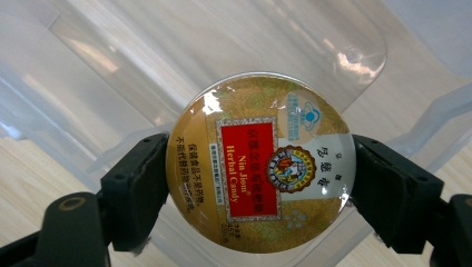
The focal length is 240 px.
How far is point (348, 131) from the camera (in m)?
0.07
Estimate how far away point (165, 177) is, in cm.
8.5
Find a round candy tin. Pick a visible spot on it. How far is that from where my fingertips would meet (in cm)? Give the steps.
Where the fingertips would meet: pixel (254, 151), depth ≈ 11.2 cm
Round candy tin: pixel (261, 167), depth ≈ 7.6 cm
Forward = object depth - fingertip depth = 7.6 - 11.2 = -3.6 cm
Right of the fingertips ≈ -0.1 cm
Down from the fingertips ≈ 0.2 cm
Distance = sqrt(forward^2 + right^2 + down^2) = sqrt((-3.6)^2 + (-0.1)^2 + 0.2^2) = 3.6 cm
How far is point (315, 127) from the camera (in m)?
0.07
